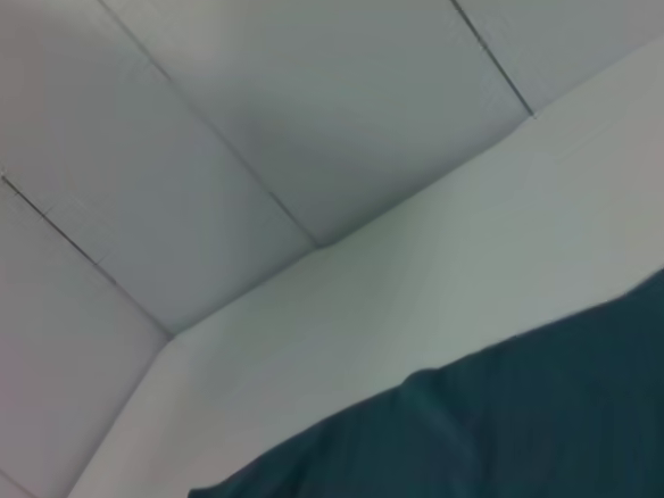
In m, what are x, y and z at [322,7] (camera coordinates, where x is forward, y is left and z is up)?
(0.855, 0.012, 0.299)

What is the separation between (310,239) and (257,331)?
0.566 feet

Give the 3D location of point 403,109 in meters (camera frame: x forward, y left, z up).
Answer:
(0.914, -0.094, 0.185)

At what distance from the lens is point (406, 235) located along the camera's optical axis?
0.88 meters

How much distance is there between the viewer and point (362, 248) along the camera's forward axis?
96.9 cm

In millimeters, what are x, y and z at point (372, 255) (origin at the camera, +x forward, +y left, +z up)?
(917, -54, -8)

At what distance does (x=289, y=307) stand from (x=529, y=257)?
17.61 inches

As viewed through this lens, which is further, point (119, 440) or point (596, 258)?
point (119, 440)

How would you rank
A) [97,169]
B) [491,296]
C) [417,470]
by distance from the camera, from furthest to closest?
[97,169]
[491,296]
[417,470]

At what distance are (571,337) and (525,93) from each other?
445 mm

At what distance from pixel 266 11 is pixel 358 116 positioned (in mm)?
179

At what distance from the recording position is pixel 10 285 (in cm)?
115.3

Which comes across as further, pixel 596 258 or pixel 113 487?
pixel 113 487

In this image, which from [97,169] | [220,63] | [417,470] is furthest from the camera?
[97,169]

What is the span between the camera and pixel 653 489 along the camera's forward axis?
36.3 cm

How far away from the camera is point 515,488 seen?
432mm

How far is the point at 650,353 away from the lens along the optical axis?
0.44m

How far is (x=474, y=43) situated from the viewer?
2.745 feet

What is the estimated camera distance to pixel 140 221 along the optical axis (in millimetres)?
1162

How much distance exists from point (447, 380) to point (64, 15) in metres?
0.74

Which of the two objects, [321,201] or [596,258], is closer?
[596,258]

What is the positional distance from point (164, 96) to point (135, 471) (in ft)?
1.72

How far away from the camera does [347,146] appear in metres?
0.97
